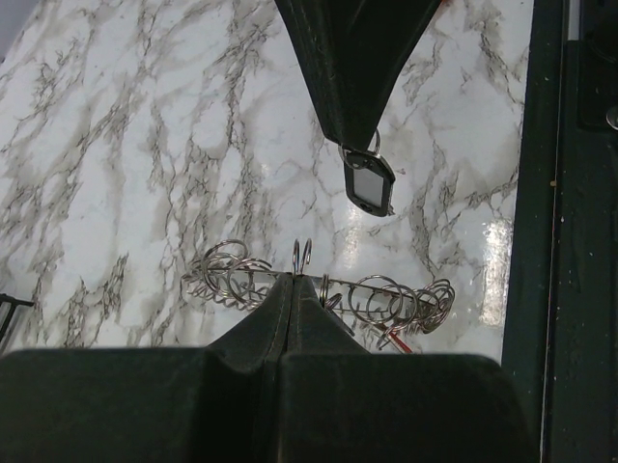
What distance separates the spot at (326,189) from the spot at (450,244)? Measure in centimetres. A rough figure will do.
I get 13 centimetres.
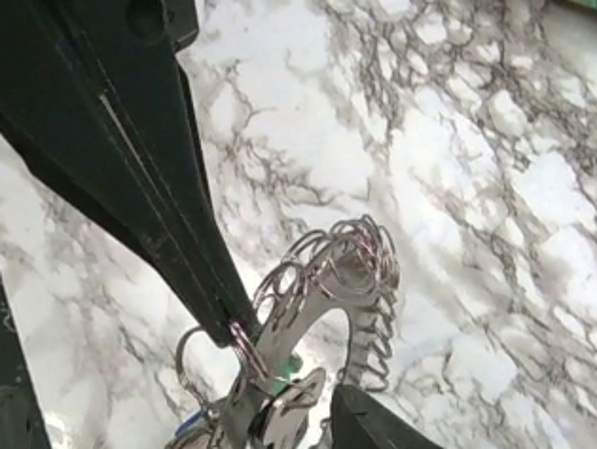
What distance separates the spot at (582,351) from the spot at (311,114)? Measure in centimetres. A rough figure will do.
I get 24 centimetres.
